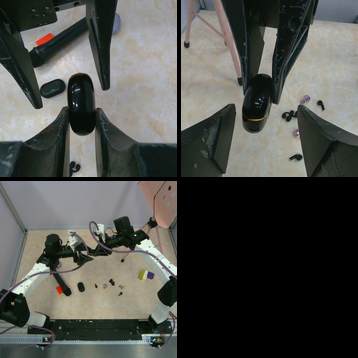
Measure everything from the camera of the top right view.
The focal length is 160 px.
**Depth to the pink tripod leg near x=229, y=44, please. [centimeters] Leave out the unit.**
42.7

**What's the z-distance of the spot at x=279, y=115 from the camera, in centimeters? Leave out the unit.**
43.4

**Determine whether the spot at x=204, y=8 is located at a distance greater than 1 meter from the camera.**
no

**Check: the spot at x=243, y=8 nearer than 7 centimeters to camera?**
no

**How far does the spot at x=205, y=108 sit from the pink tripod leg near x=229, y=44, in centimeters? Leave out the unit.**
19.2

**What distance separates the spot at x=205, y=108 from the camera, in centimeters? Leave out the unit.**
44.6

